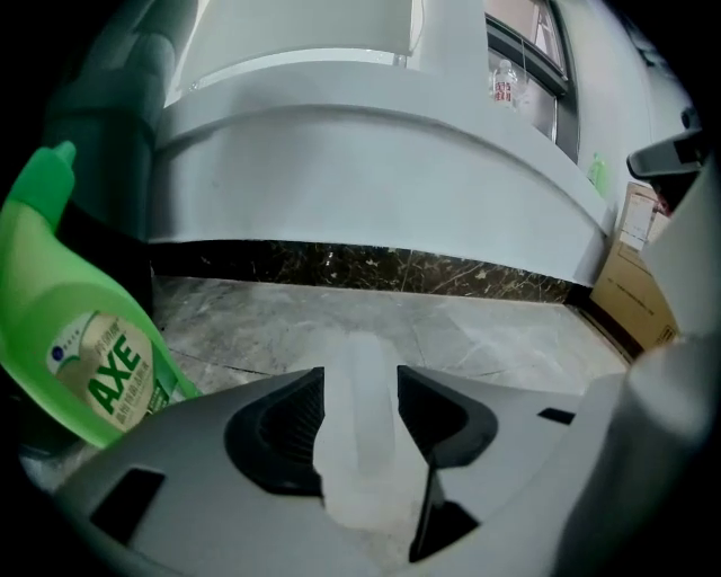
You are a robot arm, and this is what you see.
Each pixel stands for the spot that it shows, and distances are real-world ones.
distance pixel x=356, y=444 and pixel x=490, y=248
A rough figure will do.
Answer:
About 414 mm
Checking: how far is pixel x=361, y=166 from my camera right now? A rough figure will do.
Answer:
About 246 mm
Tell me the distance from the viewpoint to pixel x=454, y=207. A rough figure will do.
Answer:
About 279 mm
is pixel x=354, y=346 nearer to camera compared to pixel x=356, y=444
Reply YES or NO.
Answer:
NO
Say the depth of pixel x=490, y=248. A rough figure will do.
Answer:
About 314 mm
